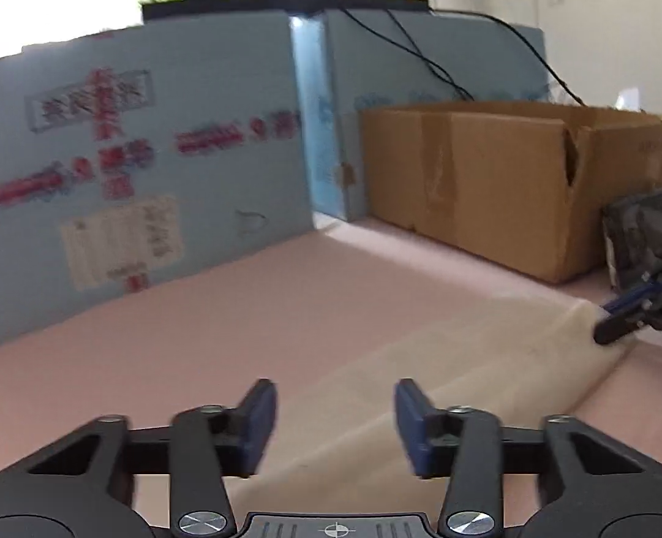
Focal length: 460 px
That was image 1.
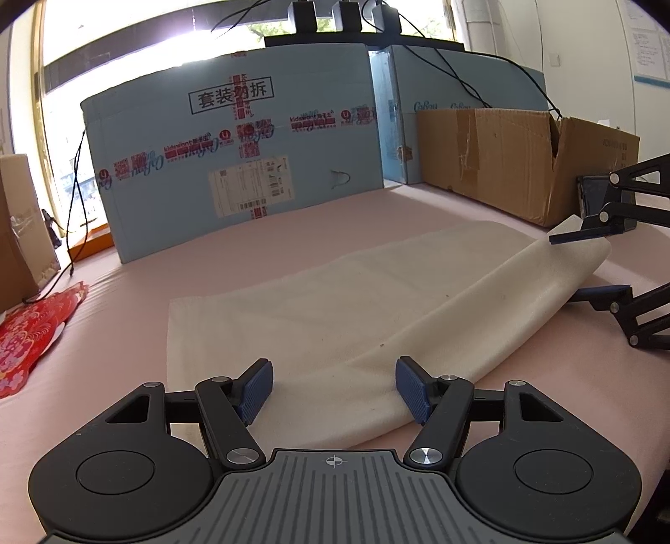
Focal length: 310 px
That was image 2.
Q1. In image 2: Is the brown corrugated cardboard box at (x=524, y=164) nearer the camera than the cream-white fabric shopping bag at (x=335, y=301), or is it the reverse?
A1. The cream-white fabric shopping bag

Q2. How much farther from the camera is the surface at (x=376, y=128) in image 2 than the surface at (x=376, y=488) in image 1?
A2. 30.6 centimetres

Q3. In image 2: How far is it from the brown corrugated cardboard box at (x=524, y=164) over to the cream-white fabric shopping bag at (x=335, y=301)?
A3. 28.6 centimetres

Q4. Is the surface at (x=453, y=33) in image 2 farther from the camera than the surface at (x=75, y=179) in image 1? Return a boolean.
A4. True

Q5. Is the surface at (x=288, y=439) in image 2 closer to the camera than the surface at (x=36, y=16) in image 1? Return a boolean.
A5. True

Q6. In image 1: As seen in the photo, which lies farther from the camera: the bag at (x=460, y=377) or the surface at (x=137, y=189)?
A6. The surface at (x=137, y=189)

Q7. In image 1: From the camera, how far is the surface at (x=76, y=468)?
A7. 7.6 centimetres

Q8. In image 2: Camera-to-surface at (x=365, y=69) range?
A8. 43.7 centimetres

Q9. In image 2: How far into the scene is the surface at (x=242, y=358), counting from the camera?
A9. 18.8 centimetres

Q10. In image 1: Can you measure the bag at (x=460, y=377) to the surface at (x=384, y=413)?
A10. 5.5 centimetres

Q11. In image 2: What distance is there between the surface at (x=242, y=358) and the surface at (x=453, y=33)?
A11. 297.3 centimetres

